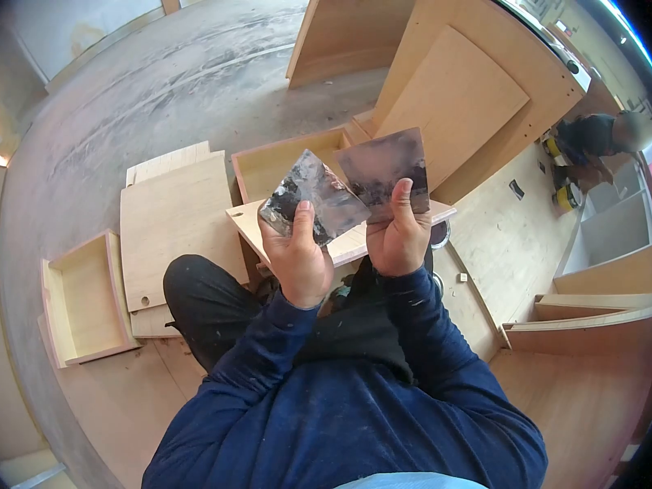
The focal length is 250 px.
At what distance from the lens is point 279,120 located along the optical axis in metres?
1.010

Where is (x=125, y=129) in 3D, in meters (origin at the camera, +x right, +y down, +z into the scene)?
(-0.978, -0.576, 0.848)

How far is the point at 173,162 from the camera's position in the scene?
2.510ft

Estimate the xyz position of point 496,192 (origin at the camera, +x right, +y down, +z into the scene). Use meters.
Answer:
(0.849, -0.254, 1.020)

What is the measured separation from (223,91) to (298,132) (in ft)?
1.473

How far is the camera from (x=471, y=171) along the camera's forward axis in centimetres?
68.0

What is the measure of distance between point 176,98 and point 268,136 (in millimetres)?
568

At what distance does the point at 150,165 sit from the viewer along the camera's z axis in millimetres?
750

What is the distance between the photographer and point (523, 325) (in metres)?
0.690

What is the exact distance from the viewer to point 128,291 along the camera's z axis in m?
0.641

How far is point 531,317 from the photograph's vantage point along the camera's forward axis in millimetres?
889

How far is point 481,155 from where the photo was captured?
0.620 meters

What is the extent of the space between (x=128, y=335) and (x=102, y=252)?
310 millimetres

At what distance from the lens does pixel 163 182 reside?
73.7 centimetres

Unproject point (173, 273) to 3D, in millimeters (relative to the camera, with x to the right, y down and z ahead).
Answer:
(-310, 59, 443)
